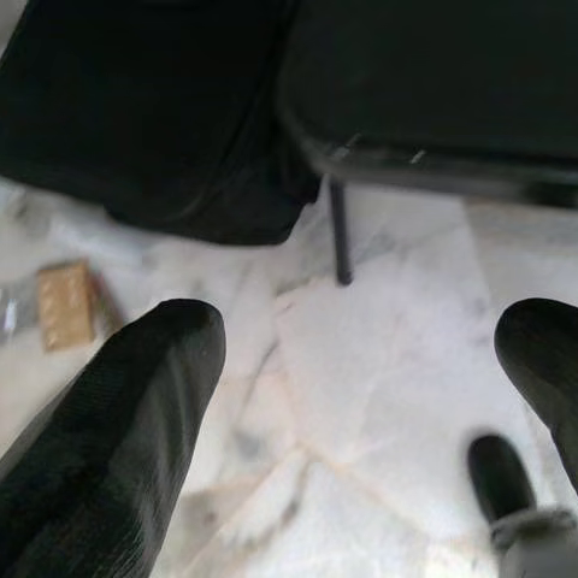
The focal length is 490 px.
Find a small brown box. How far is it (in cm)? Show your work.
Pixel: (65, 313)
Endpoints: (62, 266), (68, 347)
Span in pixels = sqrt((68 - 62)^2 + (347 - 266)^2) = 81 px
Real span ≈ 13.7 cm
Depth = focal length * real span / span in pixels = 490 * 13.7 / 81 = 82.9 cm
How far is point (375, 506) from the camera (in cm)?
65.4
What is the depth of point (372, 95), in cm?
30.4
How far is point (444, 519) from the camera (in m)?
0.634
